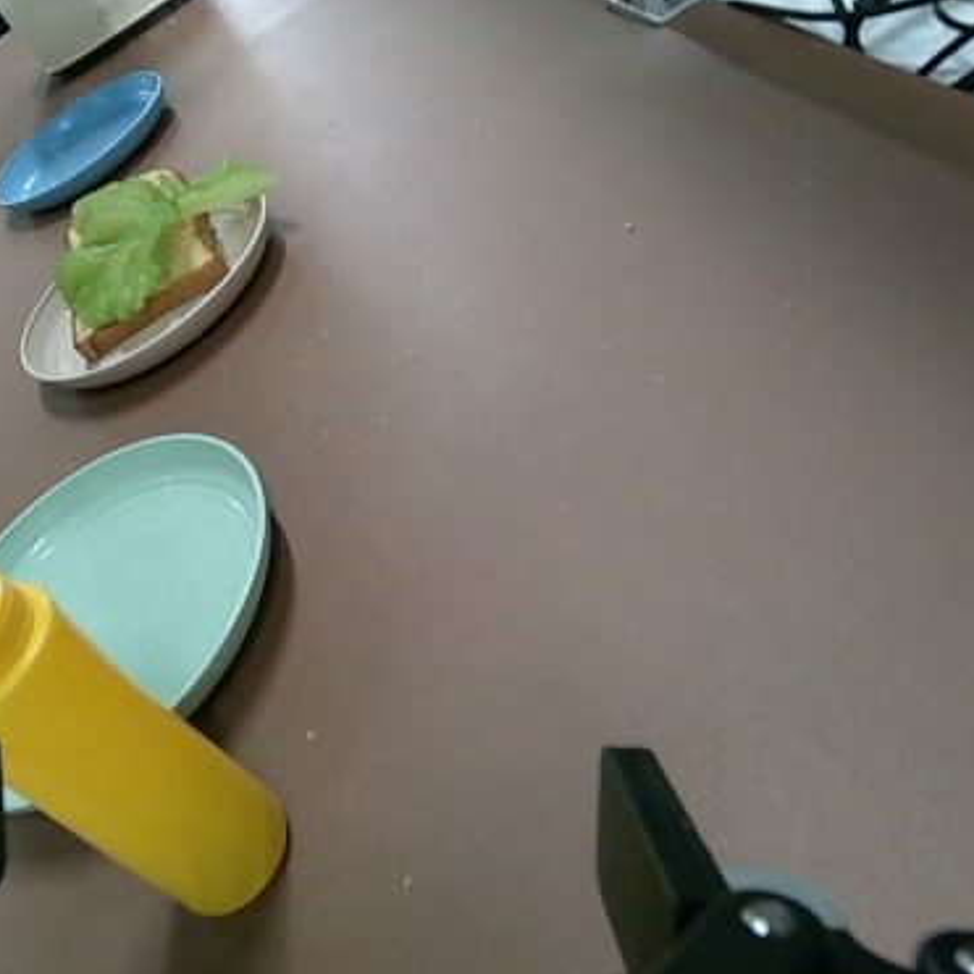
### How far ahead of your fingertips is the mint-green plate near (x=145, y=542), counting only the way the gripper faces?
34.1 centimetres forward.

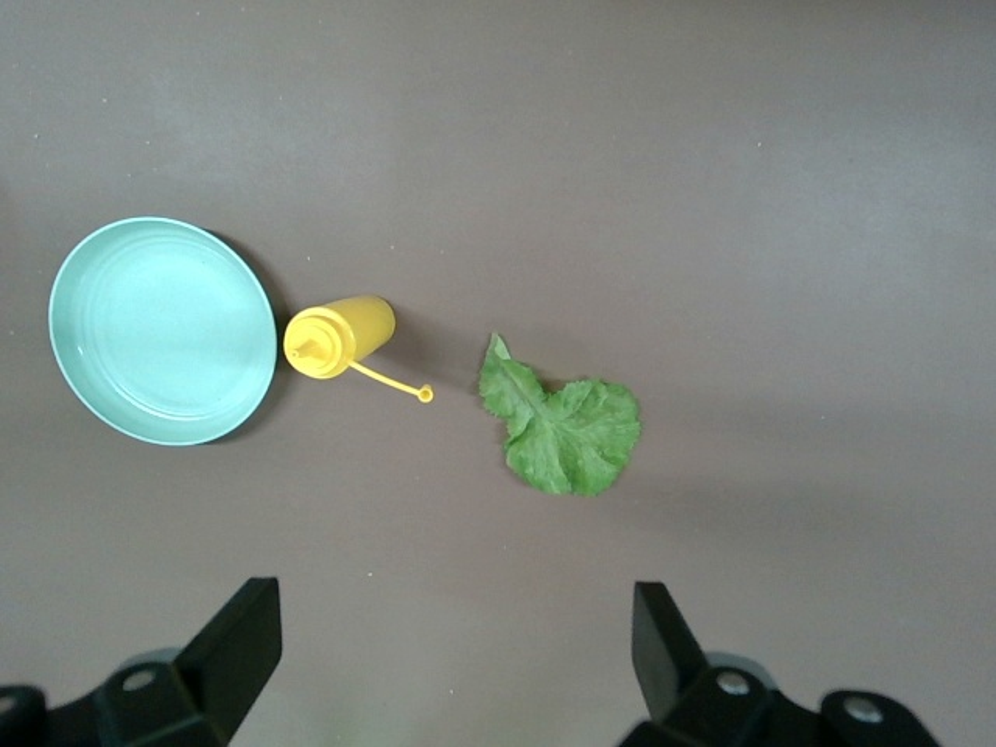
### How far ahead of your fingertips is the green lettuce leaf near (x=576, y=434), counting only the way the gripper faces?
37.2 centimetres forward.

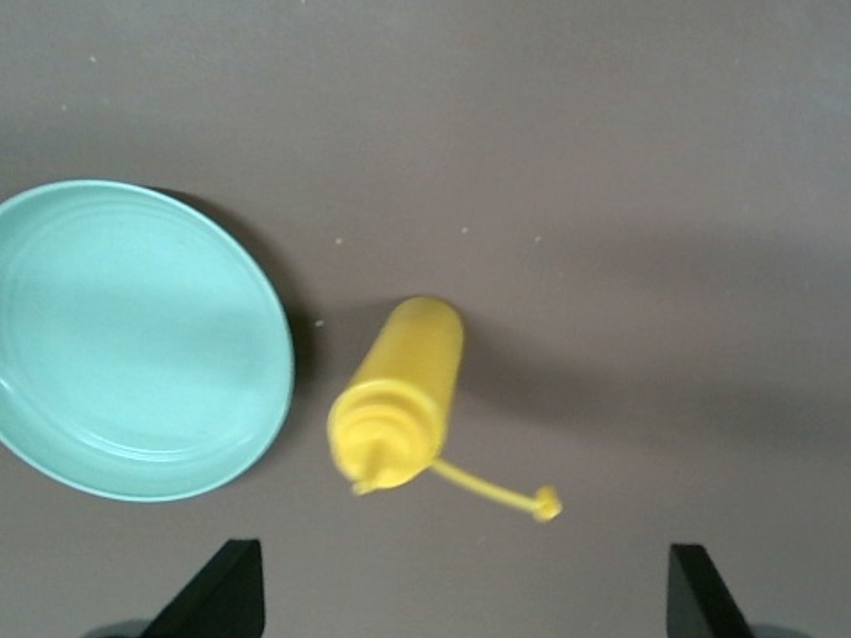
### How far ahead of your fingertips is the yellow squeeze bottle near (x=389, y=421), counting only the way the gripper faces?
11.4 centimetres forward.

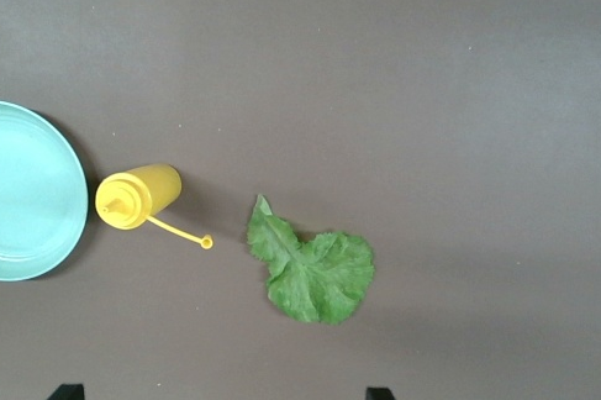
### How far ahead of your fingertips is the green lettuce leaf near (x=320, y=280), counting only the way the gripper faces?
37.4 centimetres forward.

